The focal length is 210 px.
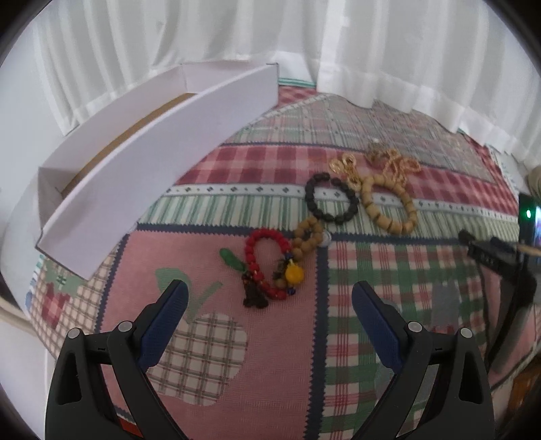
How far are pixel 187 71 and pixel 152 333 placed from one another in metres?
0.612

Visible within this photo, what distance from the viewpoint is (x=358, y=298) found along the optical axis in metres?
0.098

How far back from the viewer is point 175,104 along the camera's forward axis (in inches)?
17.63

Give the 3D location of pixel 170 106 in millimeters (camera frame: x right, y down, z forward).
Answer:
(-259, -310, 444)

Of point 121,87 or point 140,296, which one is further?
point 121,87

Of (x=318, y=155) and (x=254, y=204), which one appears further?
(x=318, y=155)

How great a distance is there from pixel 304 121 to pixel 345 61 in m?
0.219

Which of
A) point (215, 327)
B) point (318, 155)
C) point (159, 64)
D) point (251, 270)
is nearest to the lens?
point (215, 327)

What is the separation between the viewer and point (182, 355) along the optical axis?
156mm

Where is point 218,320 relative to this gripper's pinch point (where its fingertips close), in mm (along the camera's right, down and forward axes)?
(-47, 55, 47)

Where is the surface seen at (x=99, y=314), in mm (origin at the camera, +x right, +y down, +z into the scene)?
(-206, 110, 173)

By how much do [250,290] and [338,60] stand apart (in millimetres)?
521

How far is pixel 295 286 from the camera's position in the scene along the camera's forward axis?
0.636 feet

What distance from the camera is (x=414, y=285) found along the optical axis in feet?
0.603

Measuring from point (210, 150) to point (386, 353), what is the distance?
33.5 cm

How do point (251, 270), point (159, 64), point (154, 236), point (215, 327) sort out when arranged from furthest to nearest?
1. point (159, 64)
2. point (154, 236)
3. point (251, 270)
4. point (215, 327)

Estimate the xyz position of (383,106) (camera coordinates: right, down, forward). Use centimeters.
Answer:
(29.3, -30.0, 41.5)

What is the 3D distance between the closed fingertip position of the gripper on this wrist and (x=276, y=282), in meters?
0.066

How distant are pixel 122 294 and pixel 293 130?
360mm

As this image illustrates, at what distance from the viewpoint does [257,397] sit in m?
0.134

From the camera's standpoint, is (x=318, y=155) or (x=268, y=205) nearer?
(x=268, y=205)

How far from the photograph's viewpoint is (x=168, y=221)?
0.801ft

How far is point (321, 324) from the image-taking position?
173 millimetres

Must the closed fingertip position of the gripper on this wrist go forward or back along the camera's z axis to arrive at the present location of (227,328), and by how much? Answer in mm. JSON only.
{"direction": "forward", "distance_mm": 42}

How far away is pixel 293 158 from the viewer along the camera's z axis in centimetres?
29.7

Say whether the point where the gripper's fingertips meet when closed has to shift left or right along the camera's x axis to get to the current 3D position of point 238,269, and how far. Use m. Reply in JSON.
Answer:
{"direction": "left", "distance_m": 0.030}

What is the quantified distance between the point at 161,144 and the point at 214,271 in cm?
17.1
